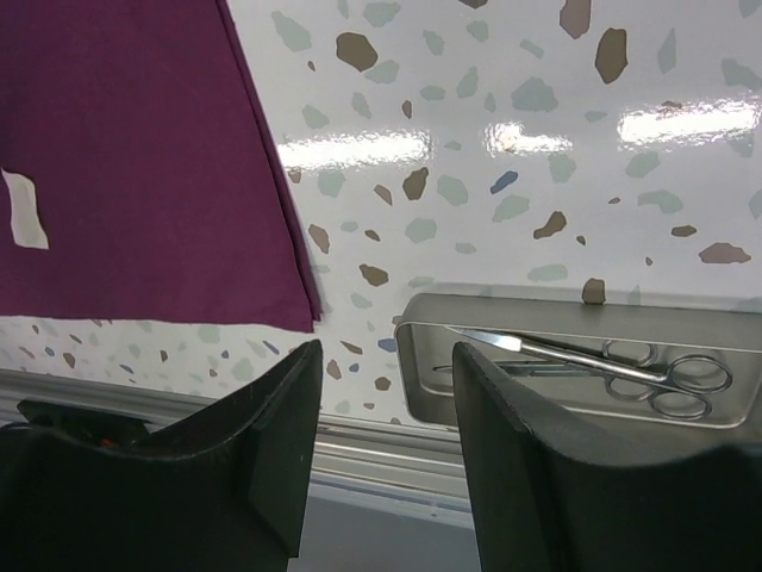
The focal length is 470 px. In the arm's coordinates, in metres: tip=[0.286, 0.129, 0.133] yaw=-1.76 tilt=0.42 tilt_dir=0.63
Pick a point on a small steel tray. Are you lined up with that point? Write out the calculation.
Small steel tray: pixel (729, 336)
Spot straight below the gripper: (462, 201)
Offset right in the image ≈ 0.138 m
Offset up in the image ≈ -0.045 m
Image right, in the arm's axes = (cos(yaw), sin(yaw)) = (cos(-1.76), sin(-1.76)) = (-0.188, -0.982)
Image up, in the arm's axes = (-sin(yaw), cos(yaw)) = (0.982, -0.188)
Move = offset right × image right + offset up × image up = 0.138 × (-0.188, -0.982) + (-0.045) × (0.982, -0.188) = (-0.070, -0.127) m
Target = tip + move = (0.286, 0.129) + (-0.070, -0.127) = (0.216, 0.002) m
Distance to move = √((-0.070)² + (-0.127)²) = 0.145 m
Lined up (within 0.02 m)? 0.145 ≥ 0.02, so no
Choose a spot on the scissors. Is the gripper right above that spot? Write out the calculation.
Scissors: pixel (662, 384)
Spot straight below the gripper: (462, 201)
Offset right in the image ≈ 0.126 m
Offset up in the image ≈ -0.097 m
Image right, in the arm's axes = (cos(yaw), sin(yaw)) = (cos(-1.76), sin(-1.76)) = (-0.188, -0.982)
Image up, in the arm's axes = (-sin(yaw), cos(yaw)) = (0.982, -0.188)
Move = offset right × image right + offset up × image up = 0.126 × (-0.188, -0.982) + (-0.097) × (0.982, -0.188) = (-0.119, -0.105) m
Target = tip + move = (0.286, 0.129) + (-0.119, -0.105) = (0.167, 0.024) m
Distance to move = √((-0.119)² + (-0.105)²) = 0.159 m
Lined up (within 0.02 m)? 0.159 ≥ 0.02, so no
